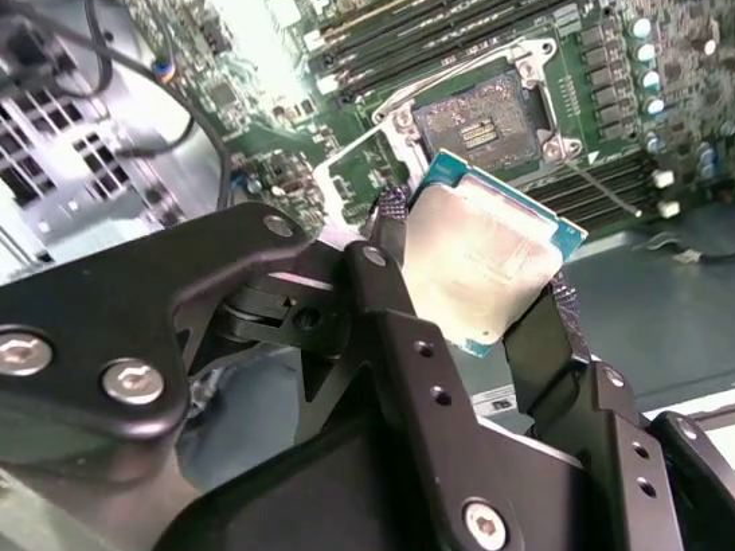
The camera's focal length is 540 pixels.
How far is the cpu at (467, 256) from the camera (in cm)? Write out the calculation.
True span: about 4.3 cm
Opposite edges: (405, 219), (537, 298)
Apparent span = sqrt((537 - 405)^2 + (298 - 219)^2) = 154 px
Depth = focal length * true span / apparent span = 540 * 4.3 / 154 = 15.1 cm
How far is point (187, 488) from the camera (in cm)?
6.4
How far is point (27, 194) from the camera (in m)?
0.25
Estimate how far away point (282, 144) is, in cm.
30.4
